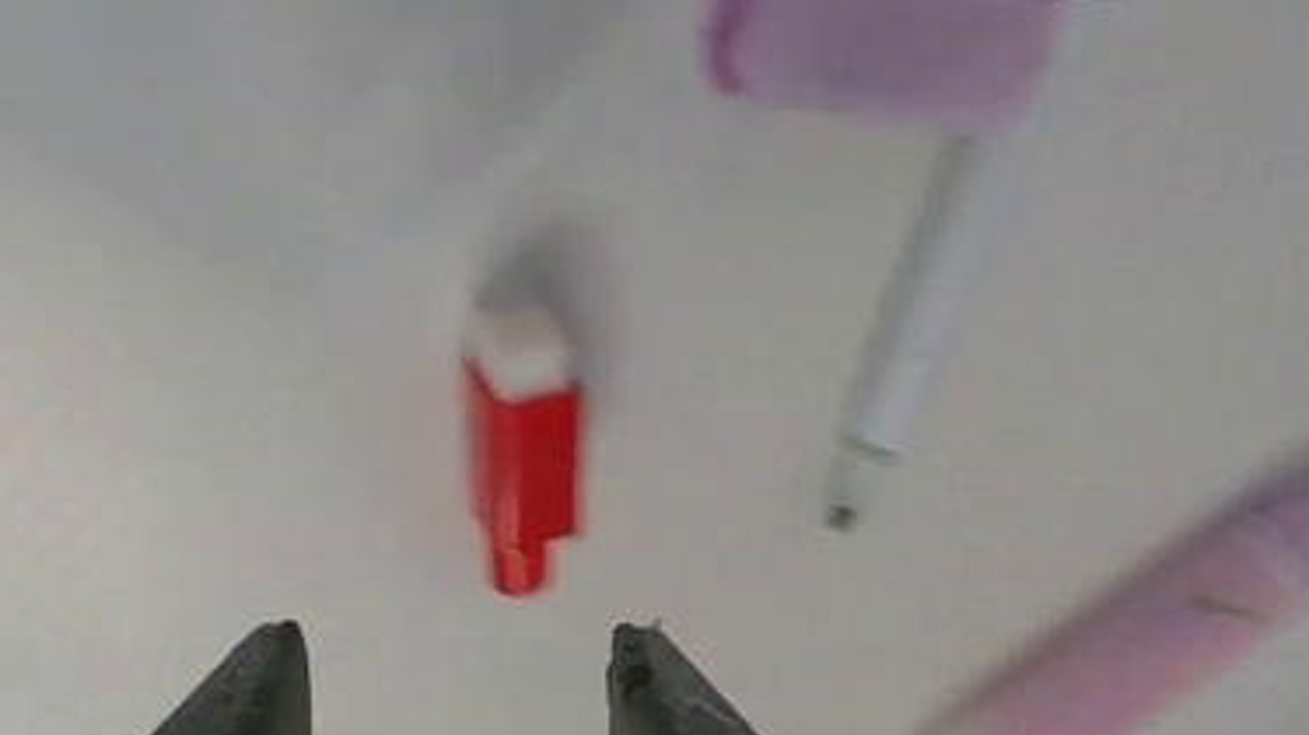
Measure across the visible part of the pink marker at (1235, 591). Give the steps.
True span ~ 2.3 cm
Endpoints: (1198, 533), (1266, 638)
Span in the image = sqrt((1266 - 1198)**2 + (638 - 533)**2) = 125 px
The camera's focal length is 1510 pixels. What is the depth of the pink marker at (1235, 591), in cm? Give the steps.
Depth = focal length * true span / span in the image = 1510 * 2.3 / 125 = 27.8 cm
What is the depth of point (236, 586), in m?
0.197
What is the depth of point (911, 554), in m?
0.241
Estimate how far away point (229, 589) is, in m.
0.198
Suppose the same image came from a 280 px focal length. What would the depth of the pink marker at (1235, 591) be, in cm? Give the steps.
Depth = focal length * true span / span in the image = 280 * 2.3 / 125 = 5.2 cm
